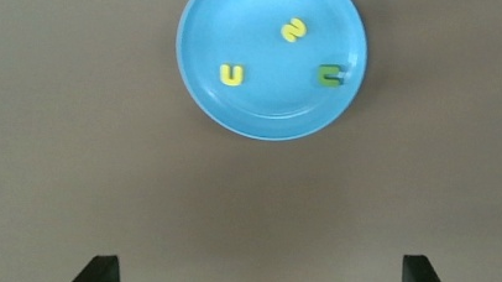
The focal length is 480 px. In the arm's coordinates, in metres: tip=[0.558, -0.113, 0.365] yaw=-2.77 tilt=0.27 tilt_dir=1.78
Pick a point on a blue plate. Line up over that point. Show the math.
Blue plate: at (268, 20)
Spot straight below the gripper: (297, 22)
Offset right in the picture ≈ -0.031 m
Offset up in the picture ≈ 0.001 m
Picture right, in the arm's axes = (cos(yaw), sin(yaw)) = (cos(-2.77), sin(-2.77)) = (-0.932, -0.363)
Picture up, in the arm's axes = (-sin(yaw), cos(yaw)) = (0.363, -0.932)
Move = offset right · picture right + offset up · picture up = -0.031 · (-0.932, -0.363) + 0.001 · (0.363, -0.932) = (0.029, 0.010) m
Goal = tip + move = (0.558, -0.113) + (0.029, 0.010) = (0.587, -0.103) m
Length of the move = √(0.029² + 0.010²) = 0.031 m
Lined up before the move (within 0.02 m)? 0.031 ≥ 0.02, so no
